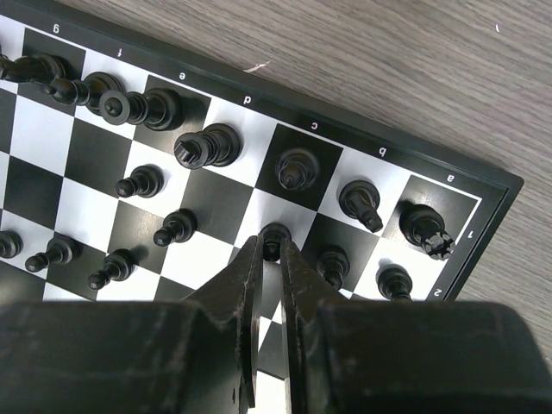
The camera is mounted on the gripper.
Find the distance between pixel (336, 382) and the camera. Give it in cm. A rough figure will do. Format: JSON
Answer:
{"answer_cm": 4}
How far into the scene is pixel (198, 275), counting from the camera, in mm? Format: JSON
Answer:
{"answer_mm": 173}
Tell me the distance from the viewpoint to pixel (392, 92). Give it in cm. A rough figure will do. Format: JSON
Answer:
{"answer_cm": 15}
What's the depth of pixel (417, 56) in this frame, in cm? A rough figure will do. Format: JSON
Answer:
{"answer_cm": 15}
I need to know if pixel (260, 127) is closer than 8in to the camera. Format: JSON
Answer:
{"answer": true}
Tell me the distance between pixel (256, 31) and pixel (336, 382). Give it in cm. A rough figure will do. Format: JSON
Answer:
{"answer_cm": 16}
